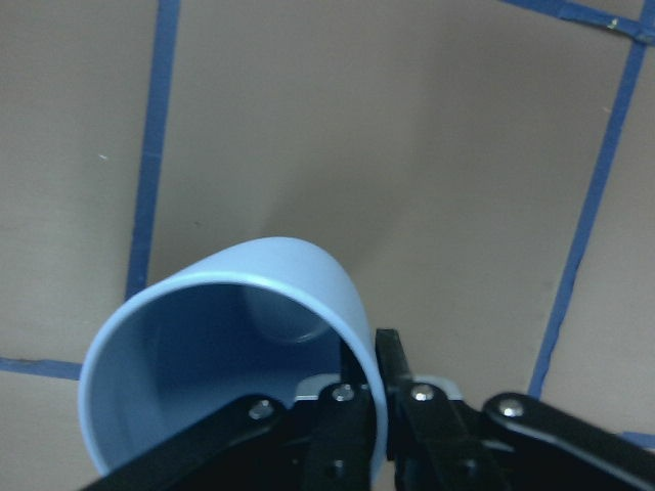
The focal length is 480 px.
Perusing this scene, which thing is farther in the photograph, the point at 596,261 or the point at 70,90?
the point at 596,261

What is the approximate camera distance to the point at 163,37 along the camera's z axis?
225 millimetres

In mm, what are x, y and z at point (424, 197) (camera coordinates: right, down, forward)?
(48, -25, 259)

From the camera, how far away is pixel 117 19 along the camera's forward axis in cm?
22.1

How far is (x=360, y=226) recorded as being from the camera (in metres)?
0.258

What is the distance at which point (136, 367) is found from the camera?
14.4 centimetres

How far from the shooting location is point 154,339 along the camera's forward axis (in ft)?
0.507

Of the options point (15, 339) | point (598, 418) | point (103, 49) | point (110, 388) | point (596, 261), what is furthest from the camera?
point (598, 418)

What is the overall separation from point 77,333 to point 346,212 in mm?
154

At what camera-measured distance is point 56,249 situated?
23.9 centimetres

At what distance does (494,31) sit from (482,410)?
207 millimetres

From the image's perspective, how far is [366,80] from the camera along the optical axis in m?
0.242

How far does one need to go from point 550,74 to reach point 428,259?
118mm

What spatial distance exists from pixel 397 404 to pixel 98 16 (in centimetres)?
21.6

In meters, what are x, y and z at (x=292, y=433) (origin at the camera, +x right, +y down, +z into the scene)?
(-0.009, 0.041, 0.104)

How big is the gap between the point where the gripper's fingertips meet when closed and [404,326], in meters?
0.117

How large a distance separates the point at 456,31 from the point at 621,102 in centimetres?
10.3

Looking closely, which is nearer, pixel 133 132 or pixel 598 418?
pixel 133 132

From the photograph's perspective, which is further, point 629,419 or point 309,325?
point 629,419

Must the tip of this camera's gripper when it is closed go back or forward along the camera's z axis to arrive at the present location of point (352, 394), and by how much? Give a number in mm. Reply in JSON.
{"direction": "back", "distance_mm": 42}

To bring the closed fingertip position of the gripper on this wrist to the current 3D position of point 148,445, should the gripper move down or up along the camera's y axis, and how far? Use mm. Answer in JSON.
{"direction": "down", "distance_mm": 21}

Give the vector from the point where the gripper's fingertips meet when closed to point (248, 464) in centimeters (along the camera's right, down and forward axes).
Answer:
(-3.0, 0.9, -5.6)

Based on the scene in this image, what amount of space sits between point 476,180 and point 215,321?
15.6 centimetres

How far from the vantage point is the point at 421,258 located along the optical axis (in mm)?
266

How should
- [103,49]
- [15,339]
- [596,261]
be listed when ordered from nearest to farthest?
[103,49] → [15,339] → [596,261]

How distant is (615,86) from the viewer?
26.1 cm

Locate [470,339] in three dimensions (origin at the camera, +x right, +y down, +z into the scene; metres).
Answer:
(0.079, 0.056, 0.280)
